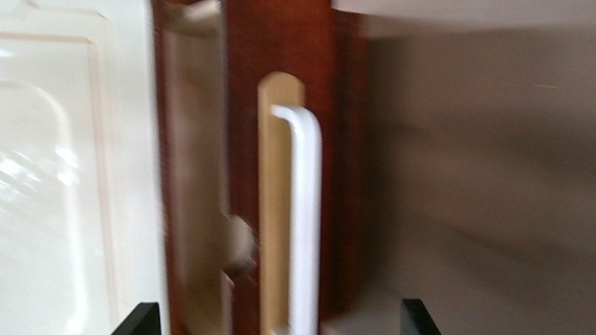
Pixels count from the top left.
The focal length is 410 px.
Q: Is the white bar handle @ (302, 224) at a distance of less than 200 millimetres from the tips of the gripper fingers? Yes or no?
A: Yes
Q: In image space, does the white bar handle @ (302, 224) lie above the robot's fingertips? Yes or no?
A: Yes
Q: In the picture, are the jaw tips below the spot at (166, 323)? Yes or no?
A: No
